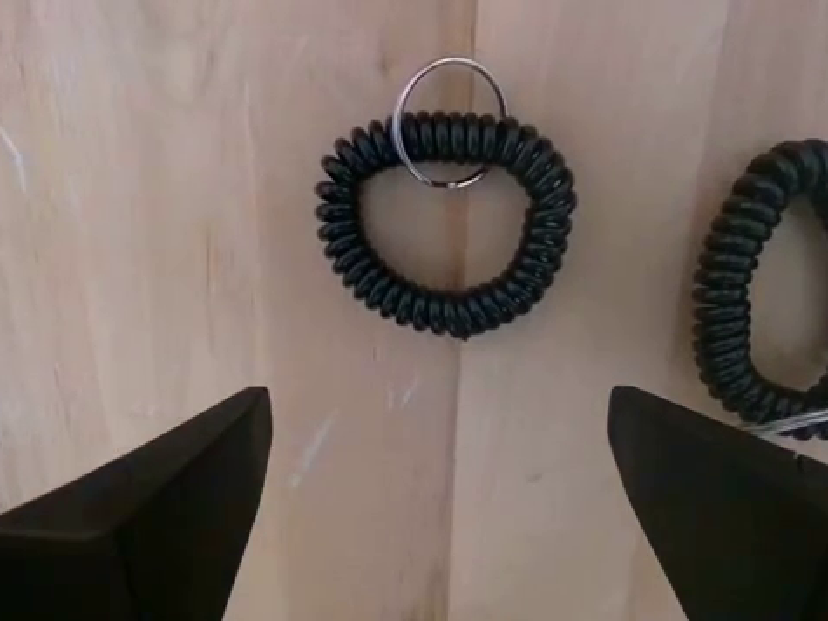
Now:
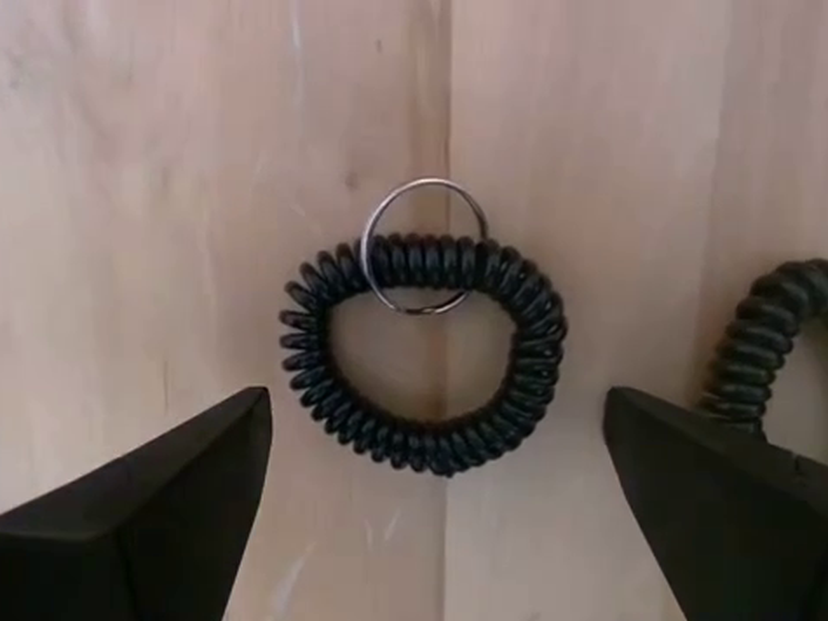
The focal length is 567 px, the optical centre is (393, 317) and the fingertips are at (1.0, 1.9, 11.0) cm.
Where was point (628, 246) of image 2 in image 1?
[635, 126]
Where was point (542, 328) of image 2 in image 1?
[553, 200]
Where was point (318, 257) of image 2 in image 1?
[352, 133]
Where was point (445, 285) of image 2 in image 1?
[467, 160]
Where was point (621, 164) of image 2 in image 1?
[633, 47]
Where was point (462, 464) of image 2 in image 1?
[478, 327]
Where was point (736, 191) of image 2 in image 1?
[740, 73]
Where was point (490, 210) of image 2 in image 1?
[509, 90]
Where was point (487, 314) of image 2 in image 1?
[504, 187]
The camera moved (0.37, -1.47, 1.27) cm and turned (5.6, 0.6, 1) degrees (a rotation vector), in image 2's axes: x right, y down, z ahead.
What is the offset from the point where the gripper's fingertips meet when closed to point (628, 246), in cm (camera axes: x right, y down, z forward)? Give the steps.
In image 1: (635, 126)
Lens distortion: small
Corrected for the turn = (635, 126) rotated by (-5.6, -0.6, -1) degrees = (619, 183)
Shift in y = 183 − 246 = -63 px
Pixels from centre = 183 − 317 = -134 px
Depth = (focal length × move down − pixels from centre × move ahead) ÷ shift = (567 × (-1.47) − (-134) × 1.27) ÷ (-63) = (-833.49 − (-170.18)) ÷ (-63) = -663.31 ÷ (-63) = 10.5 cm
Right of the camera = (x − centre x) × depth ÷ focal length = (628 − 393) × 10.5 ÷ 567 = 4.4 cm
Down from the camera = (y − centre y) × depth ÷ focal length = (246 − 317) × 10.5 ÷ 567 = -1.3 cm
Offset = (right, down, depth) − fingertips = (4.4, -1.3, 10.5) − (1.0, 1.9, 11.0) = (3.4, -3.2, -0.5) cm
If I closed now, would that point be between the fingertips? no
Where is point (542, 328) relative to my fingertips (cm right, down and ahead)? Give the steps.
In image 1: (553, 200)
Lens distortion: small
Corrected for the turn = (553, 200) rotated by (-5.6, -0.6, -1) degrees = (543, 254)
Shift in y = 254 − 328 = -74 px
Pixels from centre = 254 − 317 = -63 px
Depth = (focal length × move down − pixels from centre × move ahead) ÷ shift = (567 × (-1.47) − (-63) × 1.27) ÷ (-74) = (-833.49 − (-80.01)) ÷ (-74) = -753.48 ÷ (-74) = 10.2 cm
Right of the camera = (x − centre x) × depth ÷ focal length = (542 − 393) × 10.2 ÷ 567 = 2.7 cm
Down from the camera = (y − centre y) × depth ÷ focal length = (328 − 317) × 10.2 ÷ 567 = 0.2 cm
Offset = (right, down, depth) − fingertips = (2.7, 0.2, 10.2) − (1.0, 1.9, 11.0) = (1.7, -1.7, -0.8) cm
If I closed now, would that point be between the fingertips? no
